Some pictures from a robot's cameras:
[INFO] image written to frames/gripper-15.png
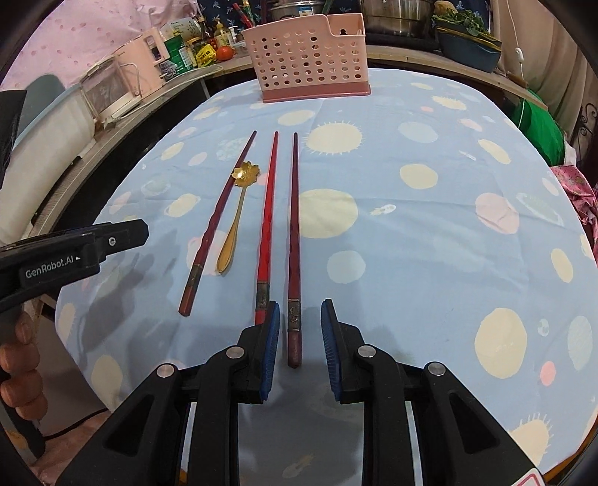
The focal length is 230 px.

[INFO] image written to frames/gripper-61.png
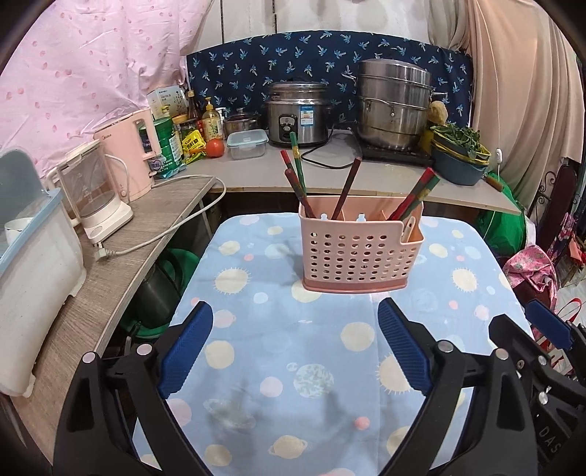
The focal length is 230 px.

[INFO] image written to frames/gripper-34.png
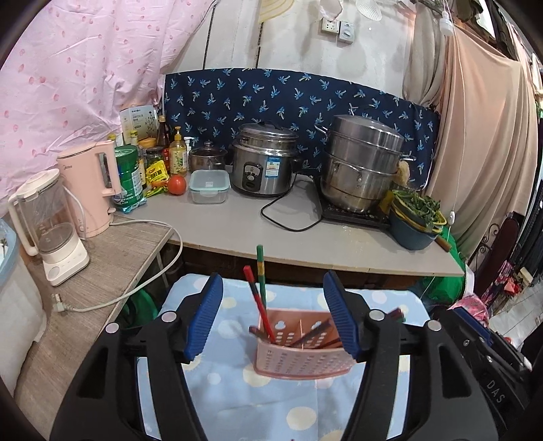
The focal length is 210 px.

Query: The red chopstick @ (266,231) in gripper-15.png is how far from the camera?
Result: 171 millimetres
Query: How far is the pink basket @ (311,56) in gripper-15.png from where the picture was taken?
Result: 255 millimetres
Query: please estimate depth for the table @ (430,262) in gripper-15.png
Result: 135 millimetres
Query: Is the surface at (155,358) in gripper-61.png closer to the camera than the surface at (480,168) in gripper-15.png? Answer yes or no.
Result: yes
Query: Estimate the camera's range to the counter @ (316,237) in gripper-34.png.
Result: 633 millimetres
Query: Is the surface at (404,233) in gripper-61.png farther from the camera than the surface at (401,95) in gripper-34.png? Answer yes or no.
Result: no
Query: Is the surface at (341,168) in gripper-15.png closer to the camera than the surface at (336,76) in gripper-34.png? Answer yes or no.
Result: yes
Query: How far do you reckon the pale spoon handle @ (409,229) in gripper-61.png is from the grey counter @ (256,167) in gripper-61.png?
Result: 524 millimetres
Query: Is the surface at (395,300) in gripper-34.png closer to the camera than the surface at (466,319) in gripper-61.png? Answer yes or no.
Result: no
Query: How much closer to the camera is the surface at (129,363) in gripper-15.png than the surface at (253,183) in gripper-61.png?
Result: 477 millimetres
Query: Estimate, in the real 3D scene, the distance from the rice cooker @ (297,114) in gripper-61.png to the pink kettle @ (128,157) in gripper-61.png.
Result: 575 millimetres
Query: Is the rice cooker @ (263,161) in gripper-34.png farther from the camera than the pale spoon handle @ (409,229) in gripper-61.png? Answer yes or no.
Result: yes
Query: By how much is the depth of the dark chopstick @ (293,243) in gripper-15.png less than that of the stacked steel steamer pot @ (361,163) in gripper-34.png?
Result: 446 millimetres
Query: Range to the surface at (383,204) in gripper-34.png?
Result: 778 millimetres
